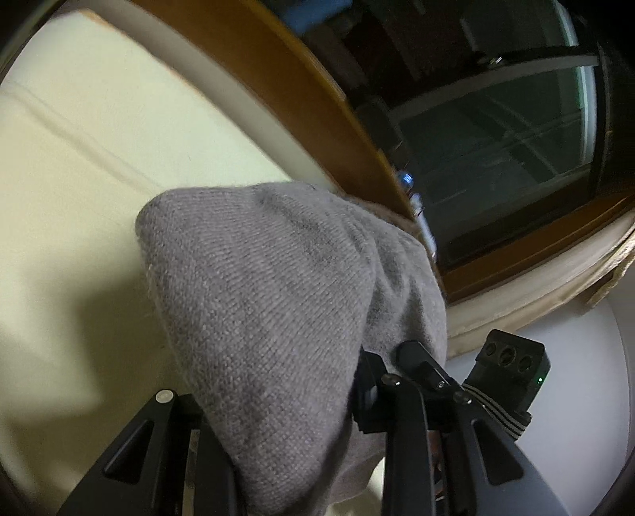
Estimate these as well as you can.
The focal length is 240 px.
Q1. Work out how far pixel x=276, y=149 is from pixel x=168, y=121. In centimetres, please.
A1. Best guess: 21.5 cm.

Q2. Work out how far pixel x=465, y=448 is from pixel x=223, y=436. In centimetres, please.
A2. Best guess: 7.3 cm.

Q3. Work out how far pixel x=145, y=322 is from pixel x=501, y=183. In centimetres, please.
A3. Best guess: 93.0 cm.

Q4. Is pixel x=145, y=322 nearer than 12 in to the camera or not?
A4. Yes.

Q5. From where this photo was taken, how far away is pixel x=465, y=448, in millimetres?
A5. 47 mm.

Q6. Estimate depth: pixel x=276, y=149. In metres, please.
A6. About 0.390 m.

